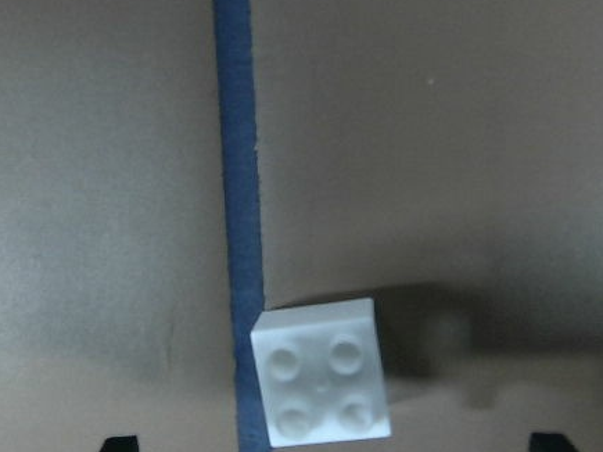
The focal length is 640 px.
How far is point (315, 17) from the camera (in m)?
0.172
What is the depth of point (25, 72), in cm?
18.6
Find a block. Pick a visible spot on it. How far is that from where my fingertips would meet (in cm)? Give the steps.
Where the fingertips would meet: at (337, 445), depth ≈ 16.0 cm
Block: at (316, 354), depth ≈ 16.6 cm
Forward = object depth − fingertip depth = 16.6 − 16.0 = 0.6 cm
Right of the fingertips ≈ -0.5 cm
Down from the fingertips ≈ -2.1 cm
Straight-line distance = √(forward² + right² + down²) = √(0.6² + (-0.5)² + (-2.1)²) = 2.2 cm
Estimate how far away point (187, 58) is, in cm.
17.9
